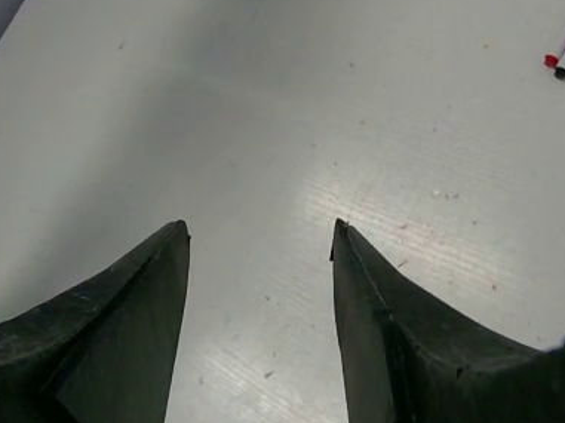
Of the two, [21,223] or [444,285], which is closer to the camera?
[444,285]

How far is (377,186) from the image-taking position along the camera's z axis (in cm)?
44.0

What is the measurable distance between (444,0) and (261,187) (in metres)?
0.213

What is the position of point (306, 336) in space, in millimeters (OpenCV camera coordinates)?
(17, 90, 432)

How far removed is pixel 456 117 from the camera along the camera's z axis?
0.428m

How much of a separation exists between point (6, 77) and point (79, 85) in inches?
5.29

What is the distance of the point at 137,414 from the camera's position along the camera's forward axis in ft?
0.332

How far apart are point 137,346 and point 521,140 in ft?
1.193

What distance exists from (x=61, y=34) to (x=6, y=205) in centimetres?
21.3

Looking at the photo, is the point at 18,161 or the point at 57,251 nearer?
the point at 57,251

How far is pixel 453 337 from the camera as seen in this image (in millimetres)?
78

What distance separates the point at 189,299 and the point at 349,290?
0.389m

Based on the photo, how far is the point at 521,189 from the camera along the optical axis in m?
0.393

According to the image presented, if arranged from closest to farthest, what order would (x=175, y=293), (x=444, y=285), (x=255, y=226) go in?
(x=175, y=293) → (x=444, y=285) → (x=255, y=226)

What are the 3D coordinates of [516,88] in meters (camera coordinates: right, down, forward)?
(0.169, -0.089, 0.413)

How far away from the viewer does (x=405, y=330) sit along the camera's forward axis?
0.267ft

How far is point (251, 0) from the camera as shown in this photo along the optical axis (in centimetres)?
55.6

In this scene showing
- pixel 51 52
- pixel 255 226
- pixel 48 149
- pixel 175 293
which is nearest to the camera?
pixel 175 293

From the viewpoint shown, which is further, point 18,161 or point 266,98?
point 18,161

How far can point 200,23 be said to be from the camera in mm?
578

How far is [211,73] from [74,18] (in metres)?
0.239

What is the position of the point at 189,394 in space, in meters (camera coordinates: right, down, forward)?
(-0.072, 0.140, 0.460)

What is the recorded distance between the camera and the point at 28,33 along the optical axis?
71.0 centimetres
